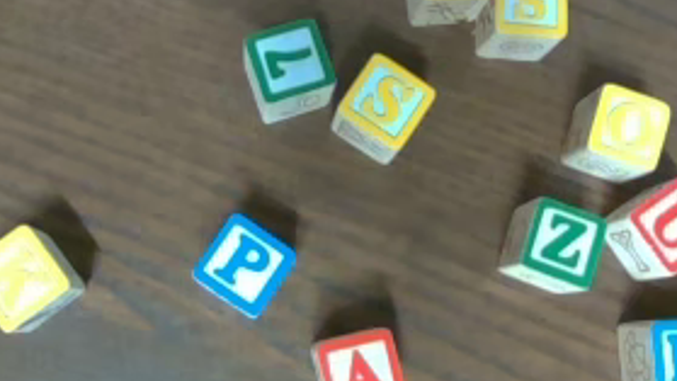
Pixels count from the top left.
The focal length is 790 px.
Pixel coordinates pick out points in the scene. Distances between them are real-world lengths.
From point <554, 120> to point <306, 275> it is 13 centimetres.
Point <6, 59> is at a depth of 33 centimetres.
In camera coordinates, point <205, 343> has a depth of 32 centimetres.
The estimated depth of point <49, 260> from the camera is 29 centimetres.
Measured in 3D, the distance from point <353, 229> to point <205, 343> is 8 centimetres.
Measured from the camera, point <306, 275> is 33 centimetres away.
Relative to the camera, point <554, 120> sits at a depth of 36 centimetres.
